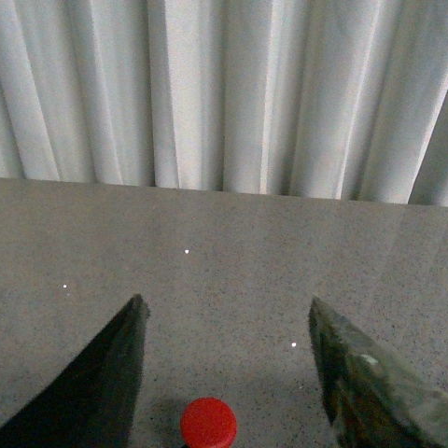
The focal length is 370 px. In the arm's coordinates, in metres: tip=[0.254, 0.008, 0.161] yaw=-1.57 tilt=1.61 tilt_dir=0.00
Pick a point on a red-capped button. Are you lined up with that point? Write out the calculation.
Red-capped button: at (208, 422)
Going straight down, the gripper lands: below the picture
Error right in the picture: about 0.007 m
Error up in the picture: about 0.075 m
Picture right, in the arm's axes = (cos(yaw), sin(yaw)) = (cos(-1.57), sin(-1.57)) = (0.001, -1.000)
Picture up, in the arm's axes = (-sin(yaw), cos(yaw)) = (1.000, 0.001)
Move = error right * picture right + error up * picture up = 0.007 * (0.001, -1.000) + 0.075 * (1.000, 0.001) = (0.075, -0.007) m
Target = tip + move = (0.254, 0.008) + (0.075, -0.007) = (0.329, 0.001) m
Distance to move = sqrt(0.075^2 + (-0.007)^2) = 0.075 m
Lined up (within 0.02 m)? 0.075 >= 0.02, so no
